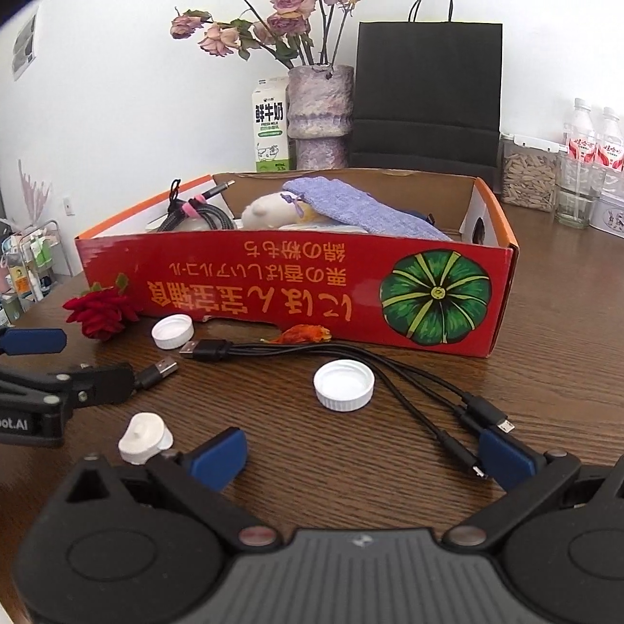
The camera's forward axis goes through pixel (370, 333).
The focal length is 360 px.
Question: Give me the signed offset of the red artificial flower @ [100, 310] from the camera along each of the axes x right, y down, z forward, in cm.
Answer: [-18.6, -2.6, 20.1]

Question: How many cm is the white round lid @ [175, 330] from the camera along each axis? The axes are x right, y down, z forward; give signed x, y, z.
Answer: [-12.8, -1.1, 21.8]

